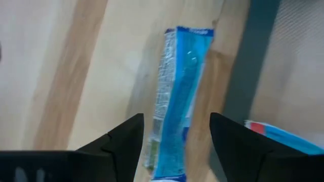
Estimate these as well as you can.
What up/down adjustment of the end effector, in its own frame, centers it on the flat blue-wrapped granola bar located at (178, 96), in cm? up 1.0
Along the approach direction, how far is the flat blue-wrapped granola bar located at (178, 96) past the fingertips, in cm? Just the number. 2.0
